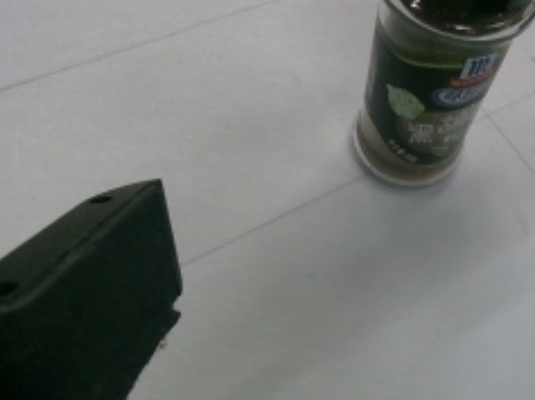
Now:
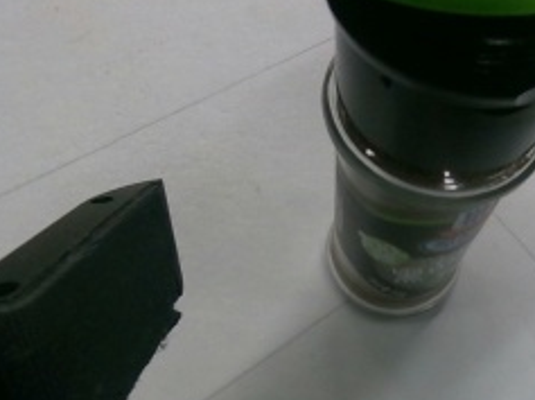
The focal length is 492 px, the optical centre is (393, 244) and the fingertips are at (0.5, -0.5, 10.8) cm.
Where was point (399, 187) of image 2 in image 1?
[424, 28]
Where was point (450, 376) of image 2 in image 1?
[445, 240]
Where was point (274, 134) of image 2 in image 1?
[316, 40]
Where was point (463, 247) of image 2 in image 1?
[468, 111]
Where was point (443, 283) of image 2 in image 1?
[447, 157]
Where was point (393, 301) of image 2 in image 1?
[405, 170]
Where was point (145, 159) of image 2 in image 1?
[205, 48]
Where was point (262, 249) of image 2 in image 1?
[299, 127]
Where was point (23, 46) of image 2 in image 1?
out of view
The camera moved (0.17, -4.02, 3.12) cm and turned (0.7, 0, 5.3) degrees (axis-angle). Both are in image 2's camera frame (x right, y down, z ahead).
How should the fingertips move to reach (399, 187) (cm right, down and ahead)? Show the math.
Same point in image 1: (424, 28)
Lens distortion: small
Without the rotation = (424, 28) rotated by (-0.7, 0, -5.3) degrees = (404, 33)
Parallax in y = 33 - 187 = -154 px
Pixels from centre = 33 - 244 = -211 px
Depth = (focal length * move down - pixels from centre * move ahead) / parallax = (492 * (-4.02) - (-211) * 3.12) / (-154) = (-1977.84 - (-658.32)) / (-154) = -1319.52 / (-154) = 8.6 cm
Right of the camera = (x - centre x) * depth / focal length = (399 - 393) * 8.6 / 492 = 0.1 cm
Down from the camera = (y - centre y) * depth / focal length = (187 - 244) * 8.6 / 492 = -1.0 cm
Offset = (right, down, depth) - fingertips = (0.1, -1.0, 8.6) - (0.5, -0.5, 10.8) = (-0.4, -0.5, -2.2) cm
Between the fingers? maybe
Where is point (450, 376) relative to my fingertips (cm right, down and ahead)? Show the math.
Same point in image 1: (445, 240)
Lens distortion: small
Without the rotation = (445, 240) rotated by (-0.7, 0, -5.3) degrees = (445, 241)
Parallax in y = 241 - 376 = -135 px
Pixels from centre = 241 - 244 = -3 px
Depth = (focal length * move down - pixels from centre * move ahead) / parallax = (492 * (-4.02) - (-3) * 3.12) / (-135) = (-1977.84 - (-9.36)) / (-135) = -1968.48 / (-135) = 14.6 cm
Right of the camera = (x - centre x) * depth / focal length = (450 - 393) * 14.6 / 492 = 1.7 cm
Down from the camera = (y - centre y) * depth / focal length = (376 - 244) * 14.6 / 492 = 3.9 cm
Offset = (right, down, depth) - fingertips = (1.7, 3.9, 14.6) - (0.5, -0.5, 10.8) = (1.2, 4.4, 3.8) cm
Between the fingers? no
